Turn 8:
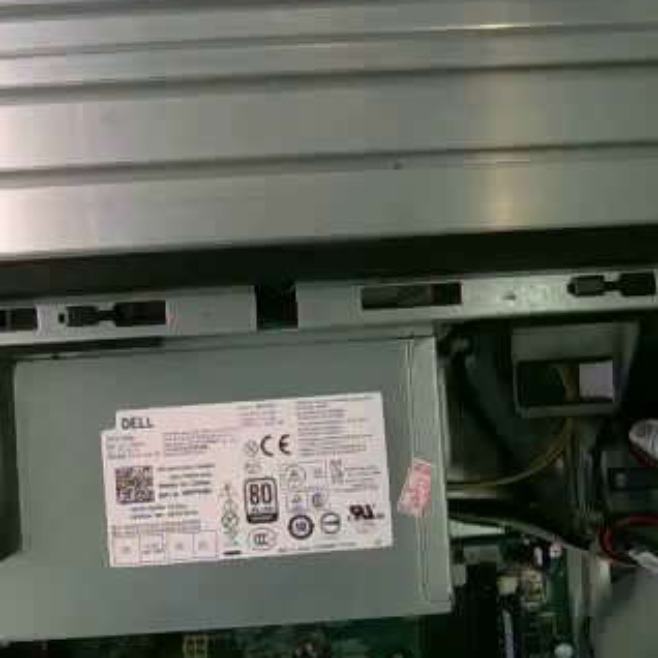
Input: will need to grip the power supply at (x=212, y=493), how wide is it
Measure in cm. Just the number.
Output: 7.8
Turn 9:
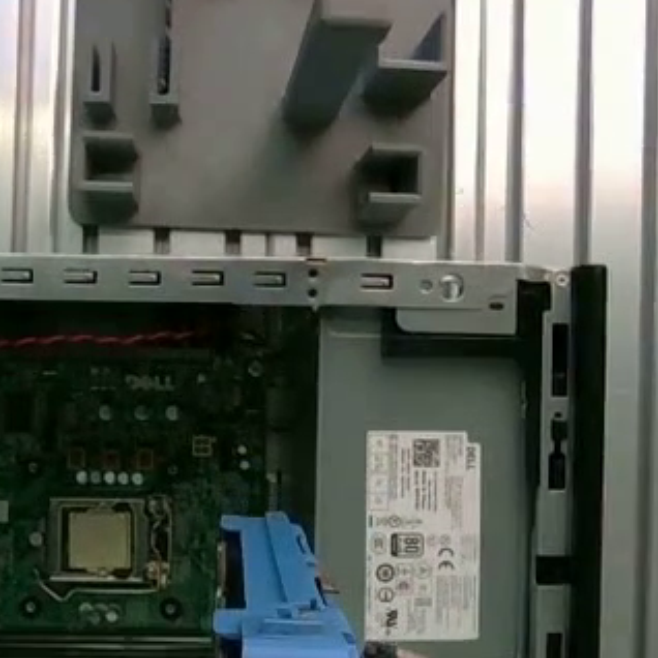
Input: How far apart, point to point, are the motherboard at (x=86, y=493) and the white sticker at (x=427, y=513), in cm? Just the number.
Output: 20.1
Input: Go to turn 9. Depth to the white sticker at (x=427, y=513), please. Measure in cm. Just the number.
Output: 30.3
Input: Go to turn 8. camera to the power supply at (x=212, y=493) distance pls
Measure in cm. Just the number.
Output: 22.2
